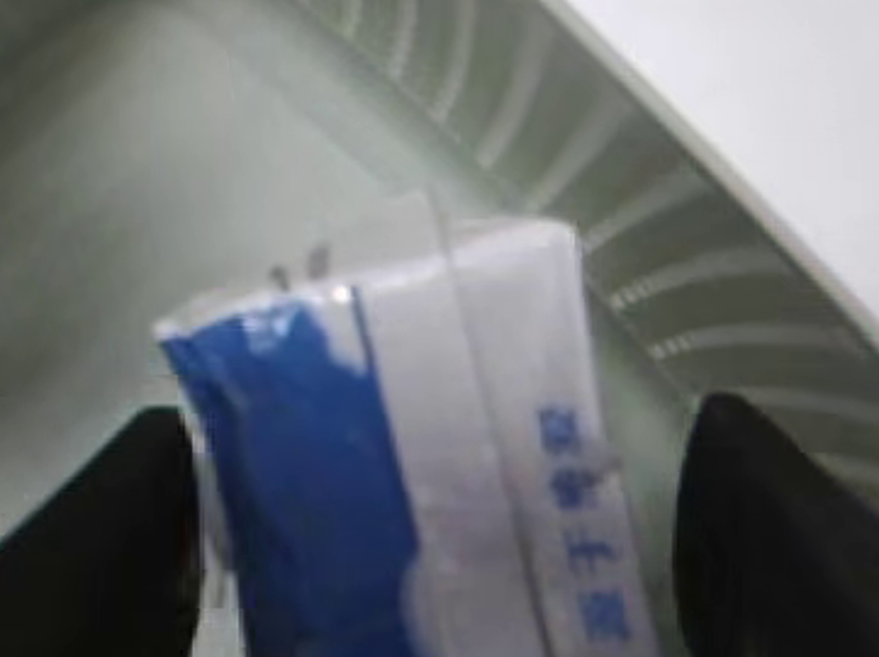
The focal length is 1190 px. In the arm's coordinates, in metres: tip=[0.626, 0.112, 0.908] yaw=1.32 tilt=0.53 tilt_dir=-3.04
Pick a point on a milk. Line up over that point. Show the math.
Milk: pixel (332, 517)
Spot straight below the gripper: (444, 502)
Error right in the image ≈ -0.007 m
Error up in the image ≈ 0.001 m
Image right, in the arm's axes = (cos(yaw), sin(yaw)) = (cos(1.32), sin(1.32)) = (0.248, 0.969)
Image up, in the arm's axes = (-sin(yaw), cos(yaw)) = (-0.969, 0.248)
Move = error right × image right + error up × image up = -0.007 × (0.248, 0.969) + 0.001 × (-0.969, 0.248) = (-0.003, -0.007) m
New position = tip + move = (0.626, 0.112) + (-0.003, -0.007) = (0.623, 0.105) m
Distance to move = √((-0.003)² + (-0.007)²) = 0.008 m
Lined up to begin with (within 0.02 m)? 0.008 < 0.02, so yes
